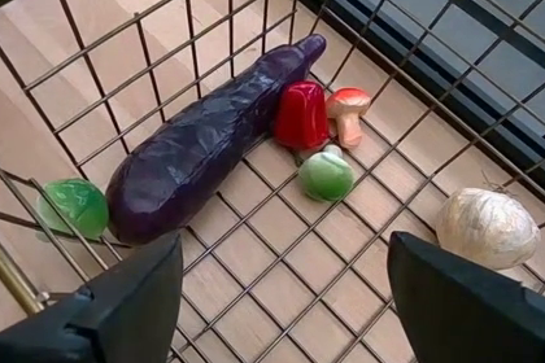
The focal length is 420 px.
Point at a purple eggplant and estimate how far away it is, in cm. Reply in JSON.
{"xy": [204, 147], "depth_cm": 21.2}
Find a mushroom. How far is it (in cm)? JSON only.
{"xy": [348, 110], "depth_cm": 25.7}
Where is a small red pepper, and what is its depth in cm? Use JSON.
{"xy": [301, 116], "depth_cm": 24.1}
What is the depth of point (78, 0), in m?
0.280
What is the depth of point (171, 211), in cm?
19.6
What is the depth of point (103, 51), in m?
0.268
